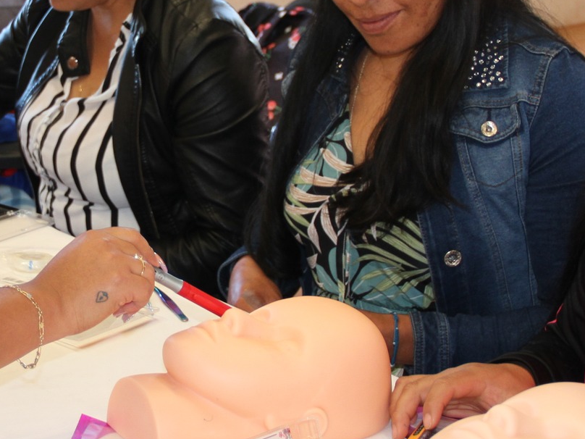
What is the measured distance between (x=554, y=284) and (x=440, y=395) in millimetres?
549

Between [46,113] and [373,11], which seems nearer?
[373,11]

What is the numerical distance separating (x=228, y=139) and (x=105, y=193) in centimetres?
30

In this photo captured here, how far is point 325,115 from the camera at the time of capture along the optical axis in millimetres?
2083

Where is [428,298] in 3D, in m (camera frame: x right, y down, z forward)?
(0.23, 0.13, 1.96)

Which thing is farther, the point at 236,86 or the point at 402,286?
the point at 236,86

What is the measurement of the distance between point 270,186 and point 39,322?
910 millimetres

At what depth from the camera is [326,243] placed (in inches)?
80.2

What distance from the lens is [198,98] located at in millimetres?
2318

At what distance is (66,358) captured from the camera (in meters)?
1.55

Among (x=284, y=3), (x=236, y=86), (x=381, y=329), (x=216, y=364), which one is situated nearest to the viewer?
(x=216, y=364)

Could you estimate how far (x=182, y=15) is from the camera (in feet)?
7.72

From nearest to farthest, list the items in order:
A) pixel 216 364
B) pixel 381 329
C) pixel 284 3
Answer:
pixel 216 364 < pixel 381 329 < pixel 284 3

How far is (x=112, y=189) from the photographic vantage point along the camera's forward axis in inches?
94.6

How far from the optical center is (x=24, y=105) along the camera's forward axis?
2609mm

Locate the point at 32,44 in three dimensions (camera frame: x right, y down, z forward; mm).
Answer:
(-632, -425, 2685)

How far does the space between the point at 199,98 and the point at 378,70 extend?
437 mm

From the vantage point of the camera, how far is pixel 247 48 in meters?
2.39

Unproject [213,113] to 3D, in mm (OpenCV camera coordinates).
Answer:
(-163, -220, 2324)

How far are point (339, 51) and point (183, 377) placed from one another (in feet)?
3.07

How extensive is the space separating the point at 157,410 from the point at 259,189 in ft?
3.84

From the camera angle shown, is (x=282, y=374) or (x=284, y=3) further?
(x=284, y=3)

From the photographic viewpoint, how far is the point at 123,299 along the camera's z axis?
4.50 ft
